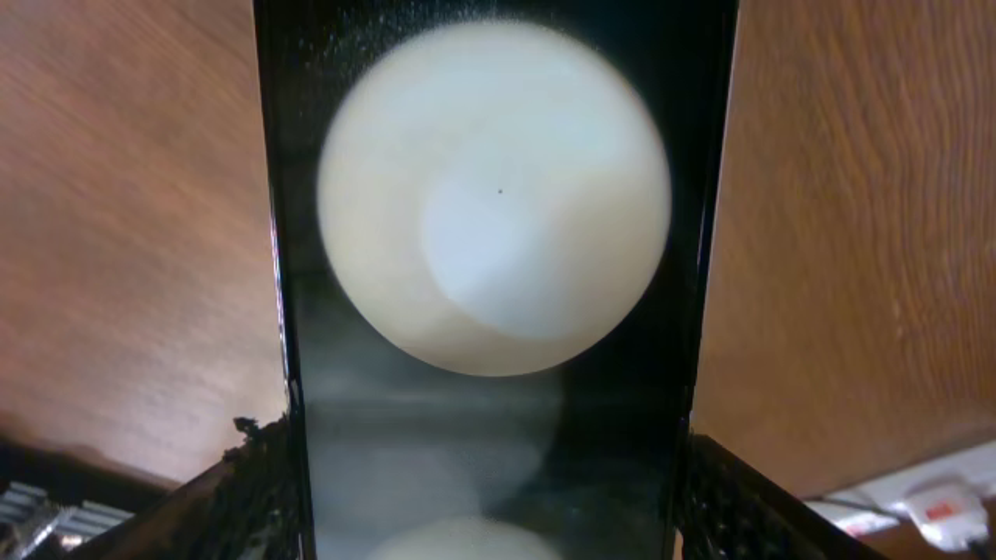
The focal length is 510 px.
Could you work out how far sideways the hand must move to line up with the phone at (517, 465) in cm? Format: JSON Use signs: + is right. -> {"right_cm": 0.4}
